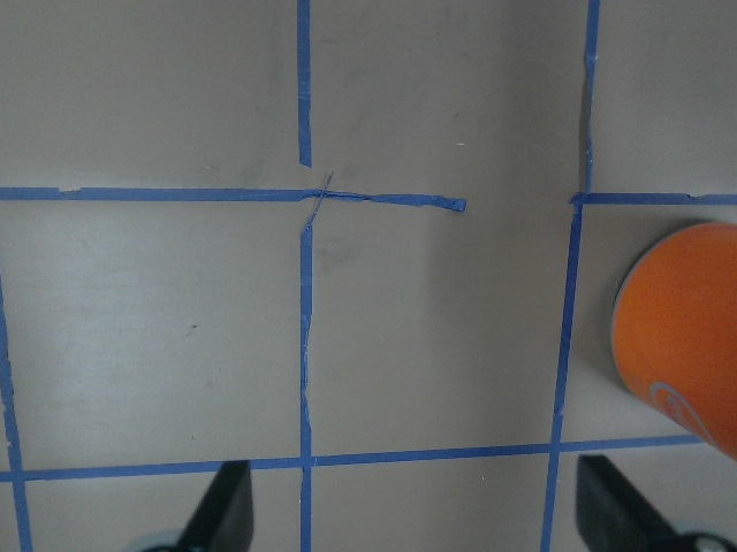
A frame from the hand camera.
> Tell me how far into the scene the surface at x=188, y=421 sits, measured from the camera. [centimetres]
46.2
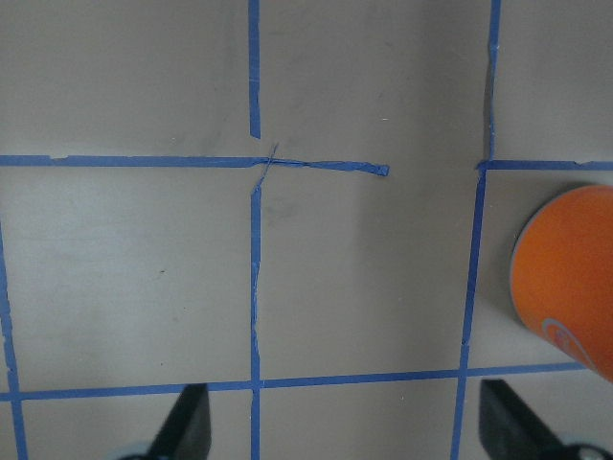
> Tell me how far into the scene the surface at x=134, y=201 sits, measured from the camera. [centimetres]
42.9
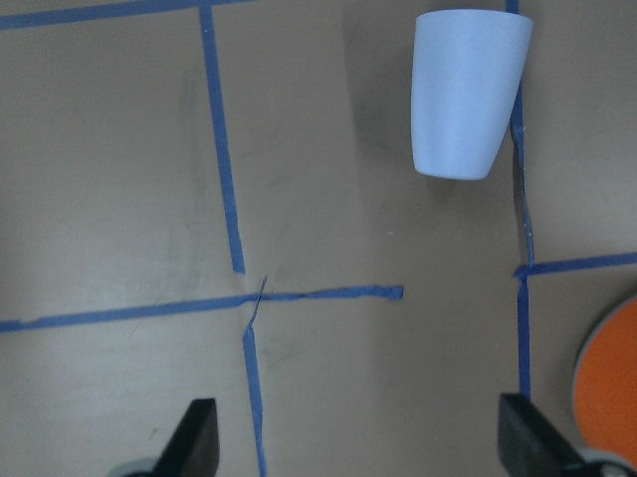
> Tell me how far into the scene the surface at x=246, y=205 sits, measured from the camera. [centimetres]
37.8
